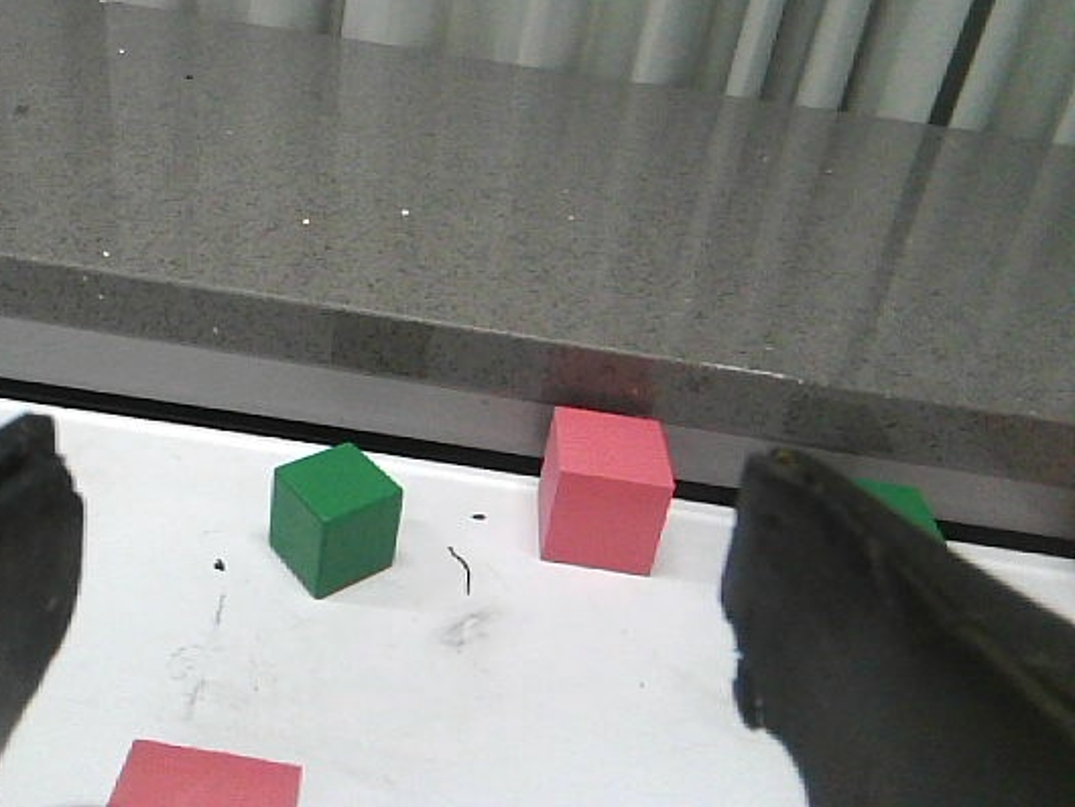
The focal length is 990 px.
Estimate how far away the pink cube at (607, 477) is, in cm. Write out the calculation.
Actual size ≈ 8.2 cm
Edges: (594, 565), (618, 414)
Size in the image = √((618 - 594)² + (565 - 414)²) = 153 px
Depth = focal length × actual size / size in the image = 990 × 8.2 / 153 = 53.1 cm
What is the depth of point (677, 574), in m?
0.540
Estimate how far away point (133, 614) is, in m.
0.468
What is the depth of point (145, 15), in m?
1.097
